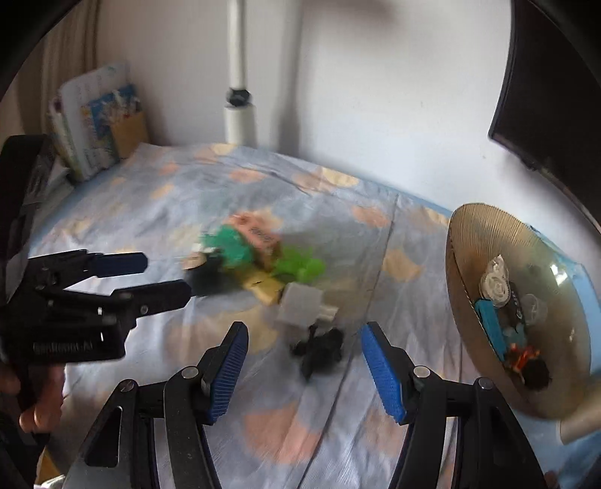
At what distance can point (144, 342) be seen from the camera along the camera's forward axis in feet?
0.545

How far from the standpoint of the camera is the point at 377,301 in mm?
210

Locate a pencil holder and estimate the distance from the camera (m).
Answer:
(130,134), 0.393 m

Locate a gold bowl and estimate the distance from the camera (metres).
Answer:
(489, 264), 0.230 metres

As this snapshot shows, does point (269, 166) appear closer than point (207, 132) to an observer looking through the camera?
Yes

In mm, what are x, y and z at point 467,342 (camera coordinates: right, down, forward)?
(126, 58, 138)

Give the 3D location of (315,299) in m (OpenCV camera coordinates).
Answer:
(0.010, 0.026, 0.179)

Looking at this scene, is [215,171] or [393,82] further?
[215,171]

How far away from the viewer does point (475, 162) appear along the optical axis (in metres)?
0.256

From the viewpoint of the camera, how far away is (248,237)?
0.669 ft

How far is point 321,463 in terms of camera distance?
0.118 metres

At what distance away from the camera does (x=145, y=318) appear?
182 millimetres

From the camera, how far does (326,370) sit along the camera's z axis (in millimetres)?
166

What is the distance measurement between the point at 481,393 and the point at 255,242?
0.191 m

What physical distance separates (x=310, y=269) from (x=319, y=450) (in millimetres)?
150

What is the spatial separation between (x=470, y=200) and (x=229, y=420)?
1.414 feet

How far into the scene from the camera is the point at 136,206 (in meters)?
0.295

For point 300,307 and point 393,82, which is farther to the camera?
point 393,82

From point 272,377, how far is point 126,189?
0.425m

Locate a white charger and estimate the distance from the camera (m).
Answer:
(300, 307), 0.173 m
